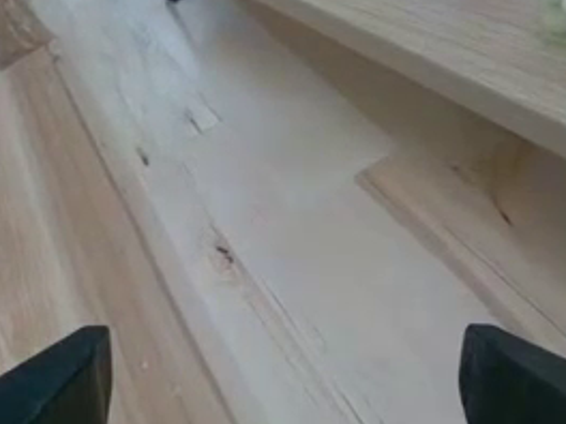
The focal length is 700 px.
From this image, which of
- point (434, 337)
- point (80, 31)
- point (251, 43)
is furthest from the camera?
point (80, 31)

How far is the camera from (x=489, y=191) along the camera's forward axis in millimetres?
230

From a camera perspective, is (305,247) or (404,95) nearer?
(305,247)

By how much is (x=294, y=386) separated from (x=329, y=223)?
2.48 inches

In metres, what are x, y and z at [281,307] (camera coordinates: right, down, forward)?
(-0.001, 0.031, 0.224)

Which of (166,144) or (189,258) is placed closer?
(189,258)

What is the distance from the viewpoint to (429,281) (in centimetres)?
21.3

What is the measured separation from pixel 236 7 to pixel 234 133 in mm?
104

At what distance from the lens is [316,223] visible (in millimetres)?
245

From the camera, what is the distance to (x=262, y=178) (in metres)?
0.27

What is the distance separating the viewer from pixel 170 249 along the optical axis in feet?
0.85

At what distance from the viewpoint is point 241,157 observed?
0.925 feet

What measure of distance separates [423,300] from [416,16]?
3.56 inches

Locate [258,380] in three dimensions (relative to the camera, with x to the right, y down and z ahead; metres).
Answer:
(-0.008, 0.051, 0.208)

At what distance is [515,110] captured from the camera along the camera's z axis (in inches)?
7.38

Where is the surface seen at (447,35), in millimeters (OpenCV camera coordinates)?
(48, -53, 215)

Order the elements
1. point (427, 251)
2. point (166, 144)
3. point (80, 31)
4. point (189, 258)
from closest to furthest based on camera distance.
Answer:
point (427, 251)
point (189, 258)
point (166, 144)
point (80, 31)

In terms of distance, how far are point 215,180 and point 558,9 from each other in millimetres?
140

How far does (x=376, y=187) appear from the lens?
0.811 ft

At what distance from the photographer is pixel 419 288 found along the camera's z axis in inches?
8.38

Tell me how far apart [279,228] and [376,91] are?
7.4 centimetres

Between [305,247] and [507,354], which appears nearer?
[507,354]

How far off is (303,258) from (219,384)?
0.05 meters
